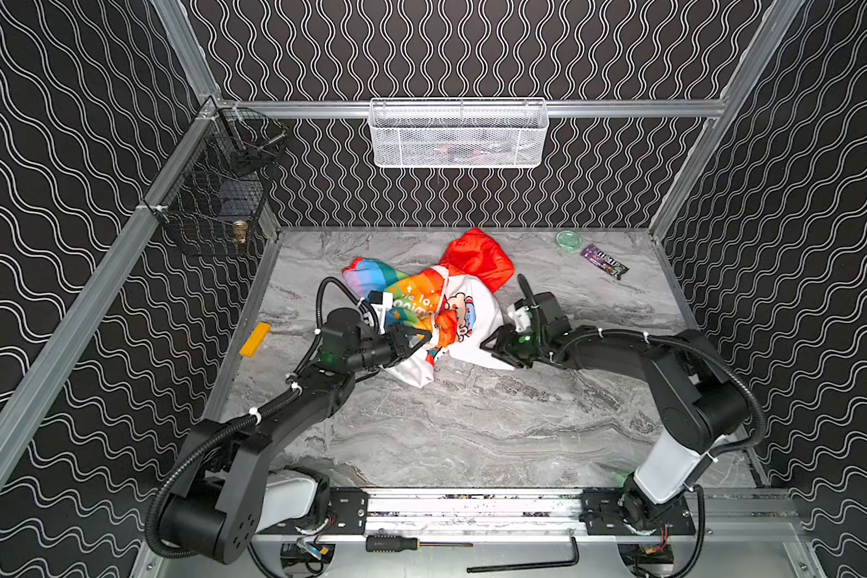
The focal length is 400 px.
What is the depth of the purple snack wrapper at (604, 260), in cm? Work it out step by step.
Edge pixels: (583, 248), (624, 273)
Real size ~ 13.0 cm
Size in pixels = sqrt((624 - 583)**2 + (273 - 248)**2) = 48 px
Distance from the camera = focal length * real size / size in pixels = 400 * 13.0 / 48 = 108.3 cm
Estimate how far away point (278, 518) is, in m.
0.56
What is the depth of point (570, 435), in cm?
85.0
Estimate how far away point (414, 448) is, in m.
0.83
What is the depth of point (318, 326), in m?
0.67
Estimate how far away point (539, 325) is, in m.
0.77
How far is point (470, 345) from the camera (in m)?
0.94
